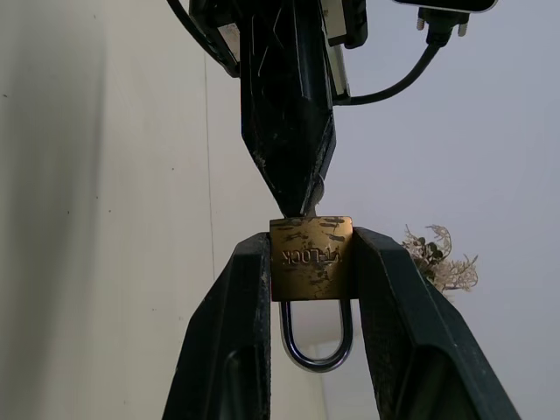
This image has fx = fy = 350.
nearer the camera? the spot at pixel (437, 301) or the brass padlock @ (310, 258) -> The spot at pixel (437, 301) is nearer.
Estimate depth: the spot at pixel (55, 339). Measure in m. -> Looks like 0.172 m.
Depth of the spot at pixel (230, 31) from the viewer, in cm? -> Around 11.9 cm.
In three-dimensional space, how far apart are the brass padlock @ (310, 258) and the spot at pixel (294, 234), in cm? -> Looks like 0.8 cm.
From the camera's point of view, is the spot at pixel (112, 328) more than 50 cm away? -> No.
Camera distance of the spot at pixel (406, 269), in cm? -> I'd estimate 7.3 cm.
